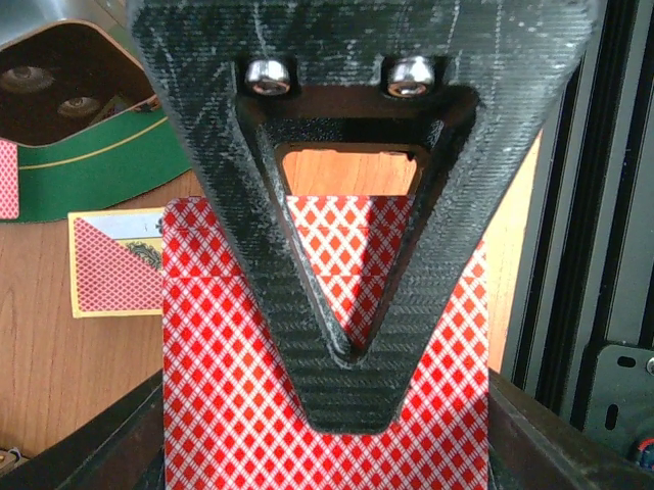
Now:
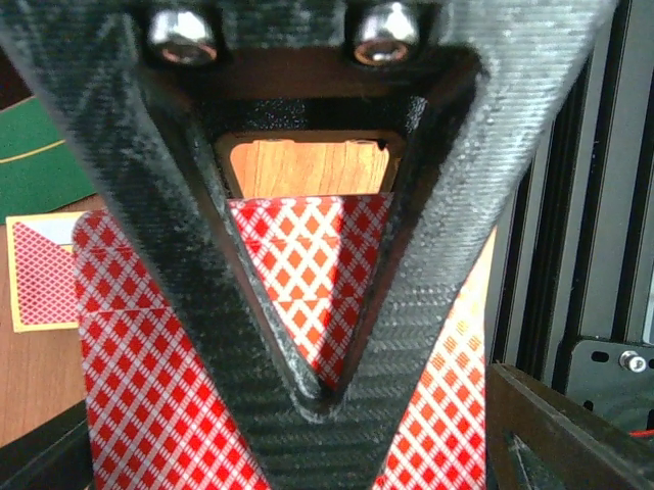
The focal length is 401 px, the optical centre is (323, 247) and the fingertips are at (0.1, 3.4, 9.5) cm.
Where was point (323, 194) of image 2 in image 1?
[359, 194]
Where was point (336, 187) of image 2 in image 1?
[370, 189]
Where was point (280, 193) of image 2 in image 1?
[317, 192]
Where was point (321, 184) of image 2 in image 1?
[355, 186]
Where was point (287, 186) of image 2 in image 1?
[323, 187]
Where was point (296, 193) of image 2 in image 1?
[334, 192]
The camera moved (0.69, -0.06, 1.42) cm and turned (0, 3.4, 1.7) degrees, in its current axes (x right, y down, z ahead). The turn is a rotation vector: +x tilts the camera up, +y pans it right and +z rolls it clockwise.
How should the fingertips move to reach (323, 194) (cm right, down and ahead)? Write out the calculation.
Same point in image 1: (359, 194)
Lens distortion: small
Without the rotation = (359, 194) rotated by (0, -3.4, -1.7) degrees = (334, 193)
Disparity in x = 334 - 323 = 11 px
Pixels from centre = 334 - 323 = 11 px
Depth = (focal length · move right - pixels from centre · move ahead) / disparity = (401 · 0.69 - 11 · 1.42) / 11 = (276.69 - 15.62) / 11 = 261.07 / 11 = 23.7 cm
Right of the camera = (x - centre x) · depth / focal length = (323 - 323) · 23.7 / 401 = 0.0 cm
Down from the camera = (y - centre y) · depth / focal length = (194 - 247) · 23.7 / 401 = -3.1 cm
Offset = (right, down, depth) - fingertips = (0.0, -3.1, 23.7) - (0.1, 3.4, 9.5) = (-0.1, -6.5, 14.2) cm
Is that point where the fingertips would close? no
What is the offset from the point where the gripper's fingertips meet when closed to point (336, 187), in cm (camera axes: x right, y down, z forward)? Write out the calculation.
Same point in image 1: (370, 189)
Lens distortion: small
Without the rotation = (370, 189) rotated by (0, -3.4, -1.7) degrees = (344, 188)
Disparity in x = 344 - 336 = 8 px, too small to triangulate
Estimated depth ≈ 24.0 cm
Right of the camera = (x - centre x) · depth / focal length = (336 - 323) · 24.0 / 401 = 0.8 cm
Down from the camera = (y - centre y) · depth / focal length = (187 - 247) · 24.0 / 401 = -3.6 cm
Offset = (right, down, depth) - fingertips = (0.8, -3.6, 24.0) - (0.1, 3.4, 9.5) = (0.7, -7.0, 14.5) cm
Is that point where the fingertips would close? no
